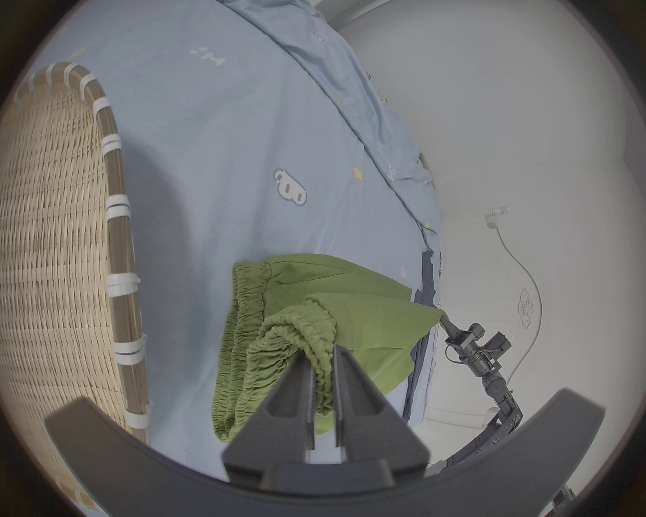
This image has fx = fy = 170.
Question: Measure the spot at pixel (366,113) to the spot at pixel (378,279), straight line. Answer in cm.
Answer: 41 cm

Question: What is the depth value of the spot at pixel (412,139) (cm)?
Answer: 58 cm

Question: How far off is the spot at pixel (431,258) from whoever took this picture (cm)?
Answer: 80 cm

Question: Does the gap between the lens and the spot at pixel (321,107) exceed 19 cm? Write 1 for yes and 0 for no.
Answer: 1

Question: Report the depth value at the spot at pixel (206,397). Answer in cm.
Answer: 11 cm

Question: Depth to the spot at pixel (378,279), please. Answer in cm.
Answer: 33 cm

